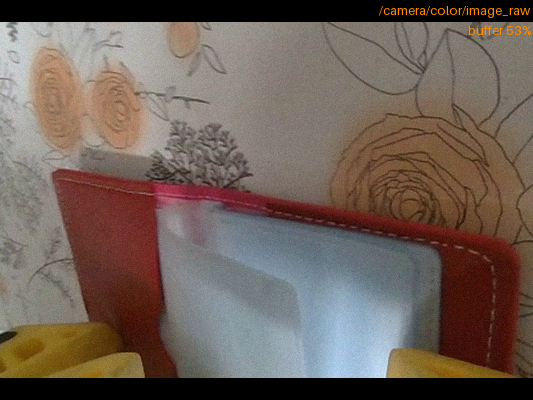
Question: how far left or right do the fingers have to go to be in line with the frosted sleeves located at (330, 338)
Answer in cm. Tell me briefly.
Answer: Best guess: 1.5 cm right.

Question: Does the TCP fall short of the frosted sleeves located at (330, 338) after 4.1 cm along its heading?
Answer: No.

